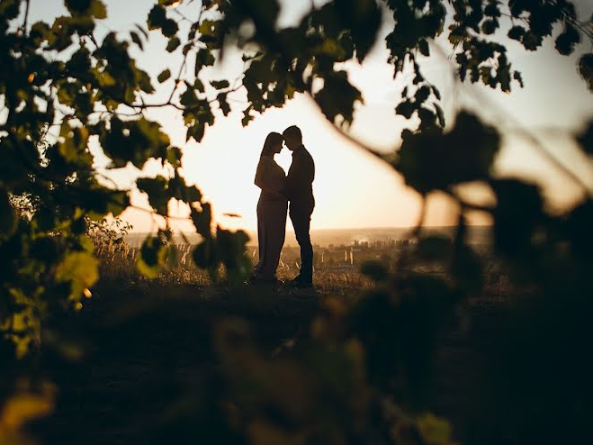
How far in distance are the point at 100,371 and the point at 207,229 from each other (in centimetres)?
255

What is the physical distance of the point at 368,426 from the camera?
8.81 ft

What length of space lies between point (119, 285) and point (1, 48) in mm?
5773

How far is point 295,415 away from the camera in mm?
427

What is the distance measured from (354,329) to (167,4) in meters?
2.25

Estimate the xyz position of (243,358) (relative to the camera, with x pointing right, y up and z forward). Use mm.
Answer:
(-43, -109, 436)

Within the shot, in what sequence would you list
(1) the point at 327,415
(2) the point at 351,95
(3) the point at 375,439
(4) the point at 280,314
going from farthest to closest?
1. (4) the point at 280,314
2. (3) the point at 375,439
3. (2) the point at 351,95
4. (1) the point at 327,415

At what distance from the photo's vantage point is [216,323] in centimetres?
48

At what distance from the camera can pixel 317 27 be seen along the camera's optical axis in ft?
5.30

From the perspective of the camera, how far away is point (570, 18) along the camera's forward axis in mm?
2581

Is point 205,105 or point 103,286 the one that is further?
point 103,286

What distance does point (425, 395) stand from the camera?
59cm

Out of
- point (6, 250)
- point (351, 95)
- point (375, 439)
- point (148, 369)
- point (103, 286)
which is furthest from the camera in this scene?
point (103, 286)

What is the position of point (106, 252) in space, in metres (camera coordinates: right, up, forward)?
(-3.10, -0.49, 8.78)

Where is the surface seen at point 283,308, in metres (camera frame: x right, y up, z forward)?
(-0.14, -0.91, 5.72)

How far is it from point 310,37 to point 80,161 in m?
0.85

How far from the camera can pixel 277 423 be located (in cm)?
44

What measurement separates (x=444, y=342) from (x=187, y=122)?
3190 millimetres

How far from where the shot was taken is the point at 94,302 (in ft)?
19.9

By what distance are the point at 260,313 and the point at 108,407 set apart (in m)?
2.65

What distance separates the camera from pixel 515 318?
528 millimetres

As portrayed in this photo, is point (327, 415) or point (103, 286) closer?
point (327, 415)
